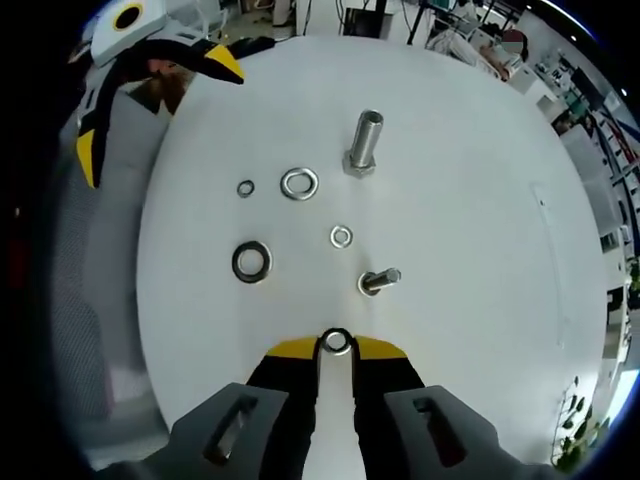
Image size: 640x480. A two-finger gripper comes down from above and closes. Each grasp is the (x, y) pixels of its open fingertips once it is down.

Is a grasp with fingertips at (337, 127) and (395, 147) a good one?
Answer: Yes

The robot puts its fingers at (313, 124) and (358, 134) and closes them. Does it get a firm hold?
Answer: No

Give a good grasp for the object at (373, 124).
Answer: [[340, 137], [386, 151]]

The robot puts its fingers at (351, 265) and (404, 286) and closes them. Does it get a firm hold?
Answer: Yes

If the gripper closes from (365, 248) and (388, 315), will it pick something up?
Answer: Yes

